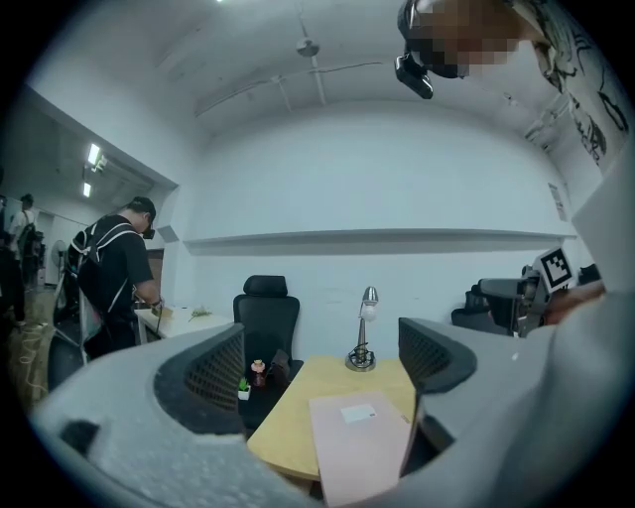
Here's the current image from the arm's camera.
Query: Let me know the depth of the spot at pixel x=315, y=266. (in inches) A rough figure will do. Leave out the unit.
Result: 46
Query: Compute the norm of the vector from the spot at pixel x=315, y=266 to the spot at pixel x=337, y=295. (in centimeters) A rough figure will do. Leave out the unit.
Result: 28
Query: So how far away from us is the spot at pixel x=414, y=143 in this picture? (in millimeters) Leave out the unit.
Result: 1038
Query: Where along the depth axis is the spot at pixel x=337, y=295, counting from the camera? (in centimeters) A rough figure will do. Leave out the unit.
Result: 110
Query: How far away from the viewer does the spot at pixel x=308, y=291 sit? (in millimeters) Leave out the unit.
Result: 1142
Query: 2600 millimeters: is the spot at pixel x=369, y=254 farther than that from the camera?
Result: No
